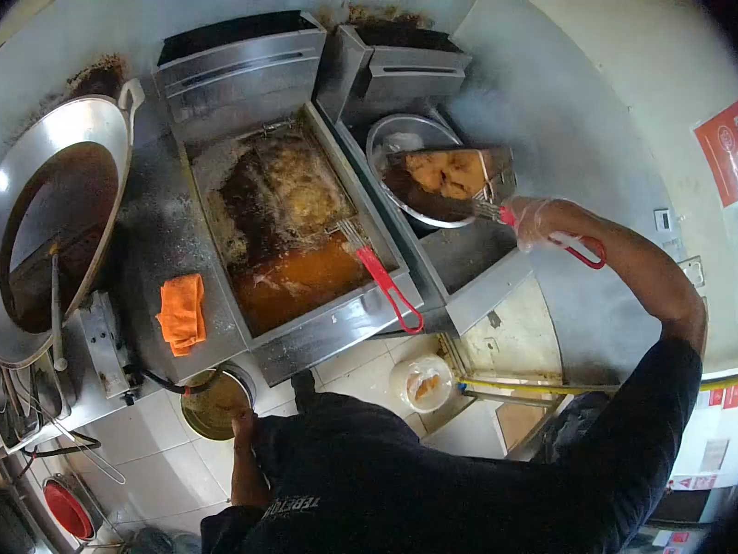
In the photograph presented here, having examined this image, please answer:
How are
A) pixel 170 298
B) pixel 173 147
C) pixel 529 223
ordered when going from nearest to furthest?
1. pixel 529 223
2. pixel 170 298
3. pixel 173 147

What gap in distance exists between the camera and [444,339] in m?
1.49

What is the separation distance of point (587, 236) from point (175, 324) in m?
0.74

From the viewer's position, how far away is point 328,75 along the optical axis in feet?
1.97

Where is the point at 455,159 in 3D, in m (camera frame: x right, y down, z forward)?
(0.214, -0.286, 0.633)

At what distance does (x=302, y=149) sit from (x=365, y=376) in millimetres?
1141

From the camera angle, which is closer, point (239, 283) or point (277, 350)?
point (277, 350)

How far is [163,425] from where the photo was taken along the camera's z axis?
101.5 cm

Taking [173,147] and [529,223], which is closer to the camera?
[529,223]

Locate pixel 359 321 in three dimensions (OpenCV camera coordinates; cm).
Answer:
(-2.0, 9.5, 60.5)

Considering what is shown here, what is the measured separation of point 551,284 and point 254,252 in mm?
981

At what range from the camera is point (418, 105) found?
0.81 meters

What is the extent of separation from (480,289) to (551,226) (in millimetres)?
416

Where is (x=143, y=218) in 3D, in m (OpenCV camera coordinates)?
(-0.597, -0.159, 0.572)

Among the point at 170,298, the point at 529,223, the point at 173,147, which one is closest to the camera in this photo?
the point at 529,223

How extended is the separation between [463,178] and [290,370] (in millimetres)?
591

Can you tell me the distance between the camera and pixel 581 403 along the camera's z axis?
0.71 metres

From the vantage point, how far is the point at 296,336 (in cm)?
55.6

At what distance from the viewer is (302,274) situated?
0.64 meters

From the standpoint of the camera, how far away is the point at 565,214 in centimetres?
28.6

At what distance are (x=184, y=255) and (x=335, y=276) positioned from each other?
0.38 meters

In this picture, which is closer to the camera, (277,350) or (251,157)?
(277,350)

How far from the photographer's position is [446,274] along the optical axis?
2.607ft
